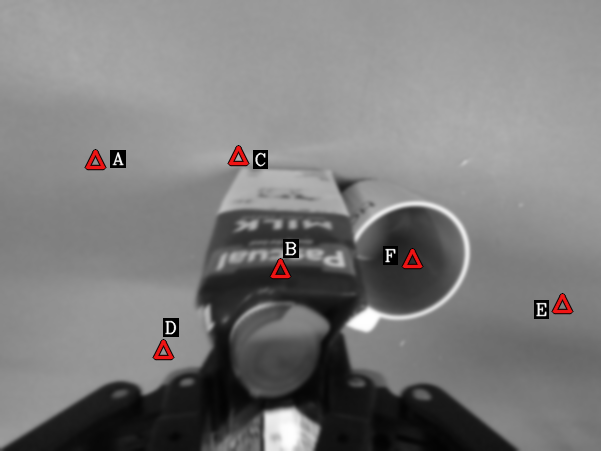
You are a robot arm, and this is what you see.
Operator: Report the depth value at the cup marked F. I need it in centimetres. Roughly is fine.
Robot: around 29 centimetres
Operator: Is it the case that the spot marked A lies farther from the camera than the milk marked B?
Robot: yes
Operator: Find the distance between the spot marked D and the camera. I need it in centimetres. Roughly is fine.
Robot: around 34 centimetres
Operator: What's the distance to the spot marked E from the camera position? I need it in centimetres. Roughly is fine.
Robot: around 37 centimetres
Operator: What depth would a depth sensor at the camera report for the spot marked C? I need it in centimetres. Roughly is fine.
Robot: around 30 centimetres
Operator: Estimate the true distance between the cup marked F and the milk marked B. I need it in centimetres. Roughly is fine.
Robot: around 20 centimetres
